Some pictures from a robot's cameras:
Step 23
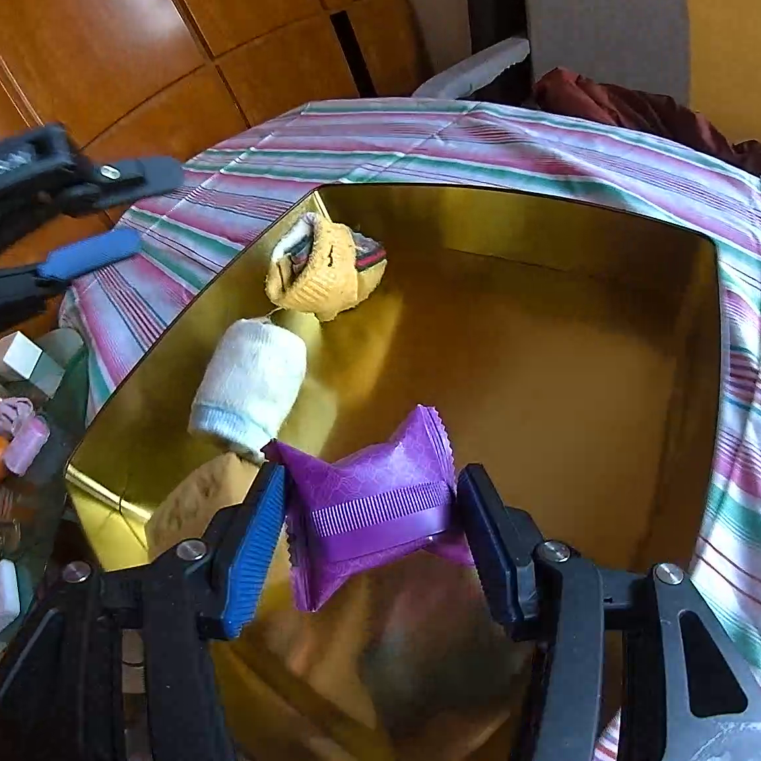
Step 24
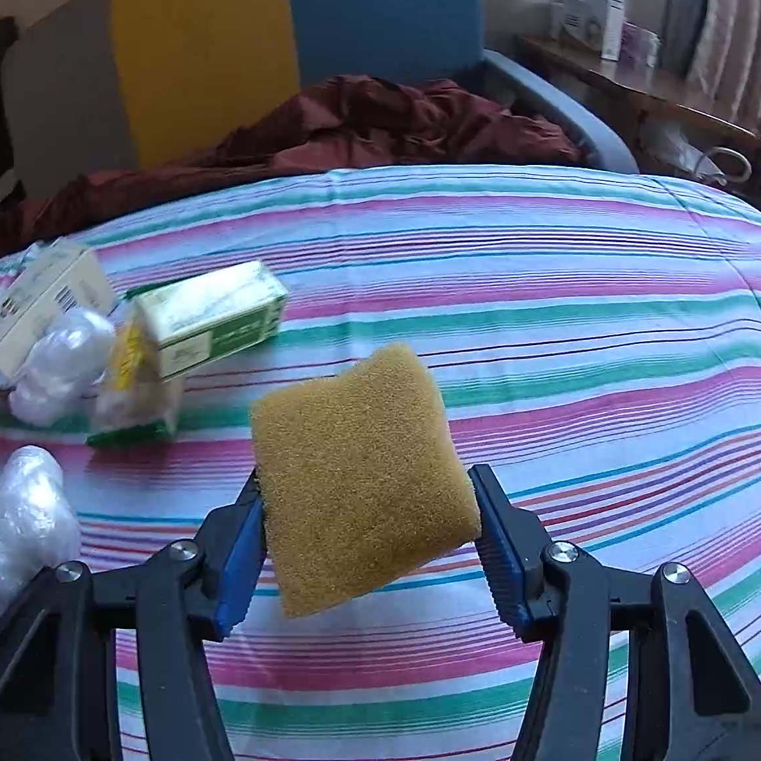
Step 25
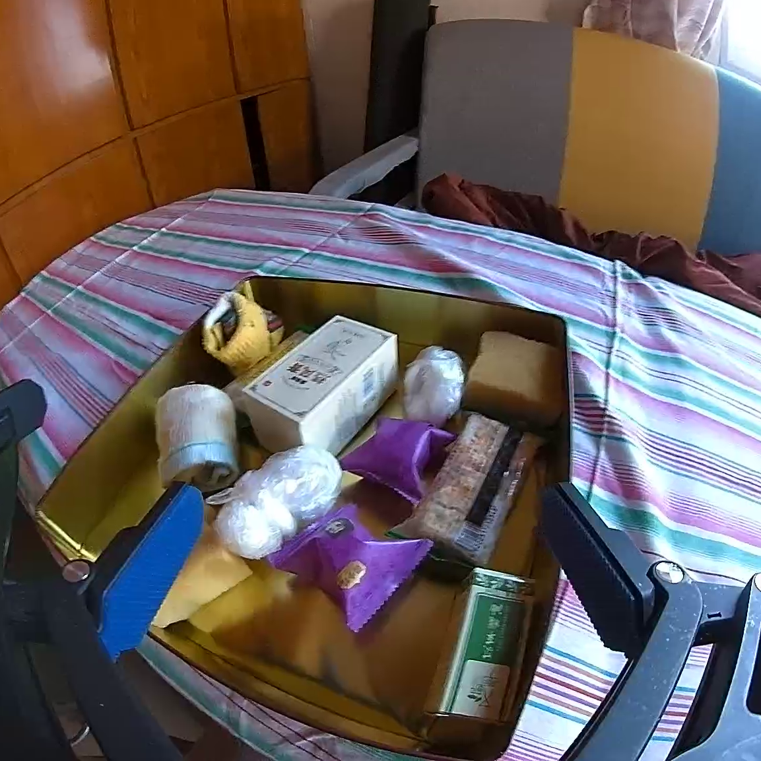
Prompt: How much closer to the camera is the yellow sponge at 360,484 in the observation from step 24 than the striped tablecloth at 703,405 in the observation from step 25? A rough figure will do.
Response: 155 millimeters

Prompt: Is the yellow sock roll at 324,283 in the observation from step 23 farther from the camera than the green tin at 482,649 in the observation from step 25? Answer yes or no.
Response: yes

